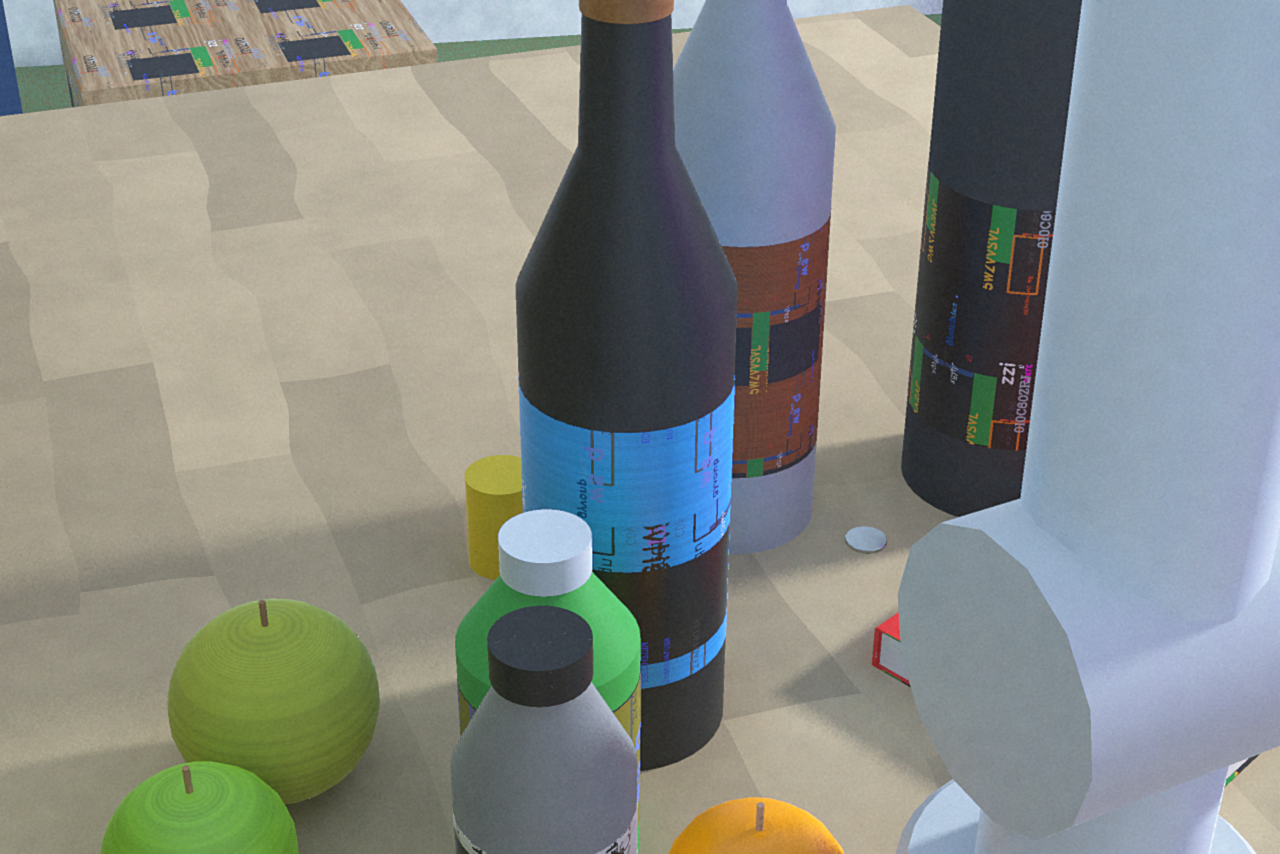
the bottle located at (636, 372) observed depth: 62.1 cm.
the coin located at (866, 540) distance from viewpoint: 83.7 cm.
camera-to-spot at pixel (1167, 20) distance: 44.0 cm.
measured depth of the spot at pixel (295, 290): 104.3 cm.
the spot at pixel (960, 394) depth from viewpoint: 82.6 cm.
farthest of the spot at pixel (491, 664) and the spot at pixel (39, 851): The spot at pixel (39, 851).
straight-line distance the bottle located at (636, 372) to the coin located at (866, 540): 24.9 cm.
